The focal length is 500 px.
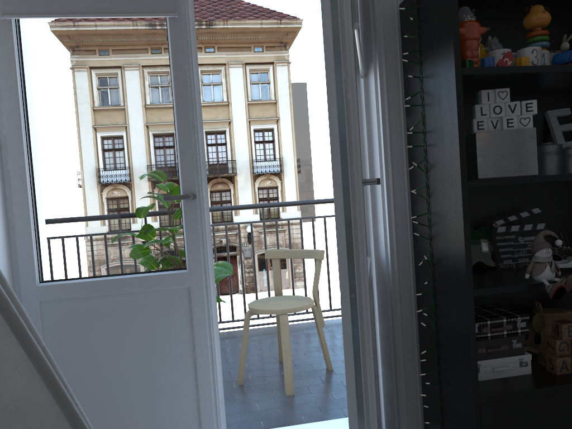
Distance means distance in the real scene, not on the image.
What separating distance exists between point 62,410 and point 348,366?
69 cm

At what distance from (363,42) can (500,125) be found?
0.61 metres

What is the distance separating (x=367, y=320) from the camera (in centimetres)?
127

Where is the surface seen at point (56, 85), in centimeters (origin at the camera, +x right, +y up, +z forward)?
(-77, 45, 167)

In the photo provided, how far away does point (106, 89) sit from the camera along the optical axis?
170 centimetres

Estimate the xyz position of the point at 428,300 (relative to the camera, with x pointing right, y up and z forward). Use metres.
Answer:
(0.46, -0.27, 1.61)

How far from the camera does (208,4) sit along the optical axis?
24709 mm

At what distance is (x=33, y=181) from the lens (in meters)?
1.67

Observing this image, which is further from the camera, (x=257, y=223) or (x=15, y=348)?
(x=257, y=223)

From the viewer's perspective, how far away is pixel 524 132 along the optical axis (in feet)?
4.64

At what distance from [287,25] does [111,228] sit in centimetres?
2364

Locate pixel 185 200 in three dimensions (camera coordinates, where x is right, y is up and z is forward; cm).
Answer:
(-35, 6, 174)

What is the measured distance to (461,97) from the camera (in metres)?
1.34

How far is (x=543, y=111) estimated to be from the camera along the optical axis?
5.76 feet

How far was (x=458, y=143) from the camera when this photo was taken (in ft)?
4.43

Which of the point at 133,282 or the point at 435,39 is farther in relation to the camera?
the point at 133,282

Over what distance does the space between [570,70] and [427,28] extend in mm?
417

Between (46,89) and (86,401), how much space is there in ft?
3.52

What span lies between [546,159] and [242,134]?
2274 centimetres

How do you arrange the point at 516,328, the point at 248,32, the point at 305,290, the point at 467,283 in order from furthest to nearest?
the point at 248,32 > the point at 305,290 > the point at 516,328 > the point at 467,283

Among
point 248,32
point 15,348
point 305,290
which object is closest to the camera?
point 15,348

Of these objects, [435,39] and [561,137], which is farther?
[561,137]

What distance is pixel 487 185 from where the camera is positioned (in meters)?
1.36
